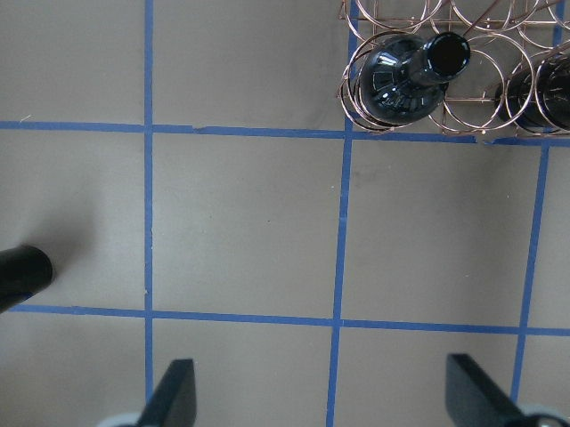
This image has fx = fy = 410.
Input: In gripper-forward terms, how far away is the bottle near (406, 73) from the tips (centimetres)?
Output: 15 cm
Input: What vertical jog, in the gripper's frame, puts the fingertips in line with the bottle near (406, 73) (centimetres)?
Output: Up 15 cm
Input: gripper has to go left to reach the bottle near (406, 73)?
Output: No
